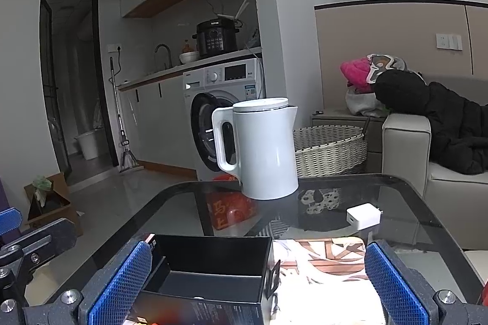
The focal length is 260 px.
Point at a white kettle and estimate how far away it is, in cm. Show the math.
Location: (266, 171)
Edges: (216, 152), (294, 147)
Size in the image = sqrt((294 - 216)**2 + (152 - 147)**2) = 78 px
Physical size ~ 19.5 cm
Distance = focal length * physical size / size in the image = 260 * 19.5 / 78 = 65.0 cm
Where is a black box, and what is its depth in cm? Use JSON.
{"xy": [204, 283], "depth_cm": 34.7}
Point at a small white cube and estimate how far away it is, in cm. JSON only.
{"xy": [362, 217], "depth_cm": 44.1}
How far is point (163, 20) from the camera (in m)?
2.33
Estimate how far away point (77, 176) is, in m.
2.32
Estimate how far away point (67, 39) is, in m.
2.27
